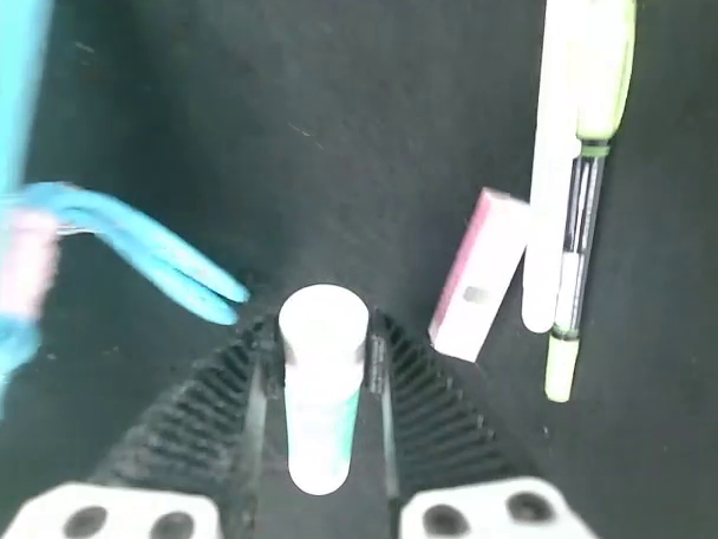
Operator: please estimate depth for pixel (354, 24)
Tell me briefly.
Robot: Roughly 0.173 metres.
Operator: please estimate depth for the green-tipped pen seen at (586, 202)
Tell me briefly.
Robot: Roughly 0.181 metres.
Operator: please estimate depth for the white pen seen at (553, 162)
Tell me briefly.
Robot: Roughly 0.179 metres.
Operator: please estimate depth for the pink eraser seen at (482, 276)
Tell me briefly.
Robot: Roughly 0.187 metres.
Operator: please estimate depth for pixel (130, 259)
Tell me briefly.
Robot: Roughly 0.205 metres.
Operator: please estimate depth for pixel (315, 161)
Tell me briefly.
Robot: Roughly 0.189 metres.
